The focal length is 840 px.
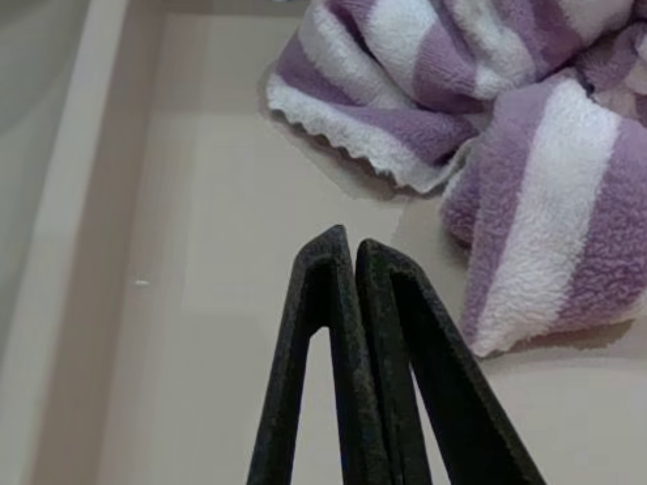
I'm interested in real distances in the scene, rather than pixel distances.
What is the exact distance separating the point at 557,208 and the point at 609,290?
0.033 m

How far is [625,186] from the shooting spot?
27.2 cm

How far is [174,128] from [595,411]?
204mm

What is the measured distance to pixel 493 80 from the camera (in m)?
0.309

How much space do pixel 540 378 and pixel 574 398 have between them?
1.3cm

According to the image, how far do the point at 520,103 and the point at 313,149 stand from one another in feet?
0.319

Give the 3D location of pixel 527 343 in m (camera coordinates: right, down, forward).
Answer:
(0.072, 0.036, 0.299)

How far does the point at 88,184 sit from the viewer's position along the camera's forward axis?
263 mm

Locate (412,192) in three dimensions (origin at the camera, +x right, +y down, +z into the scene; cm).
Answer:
(3.5, -1.9, 33.7)

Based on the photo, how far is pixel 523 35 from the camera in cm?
30.4

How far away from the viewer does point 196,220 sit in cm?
32.9

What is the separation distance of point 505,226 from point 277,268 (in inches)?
3.40

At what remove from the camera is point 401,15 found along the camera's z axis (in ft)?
1.060

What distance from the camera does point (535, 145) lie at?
0.276 metres

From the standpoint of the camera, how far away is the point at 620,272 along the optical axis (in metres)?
0.276

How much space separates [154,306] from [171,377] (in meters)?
0.031

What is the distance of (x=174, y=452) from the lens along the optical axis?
0.265 meters

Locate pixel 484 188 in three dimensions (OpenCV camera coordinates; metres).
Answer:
(0.053, -0.017, 0.281)
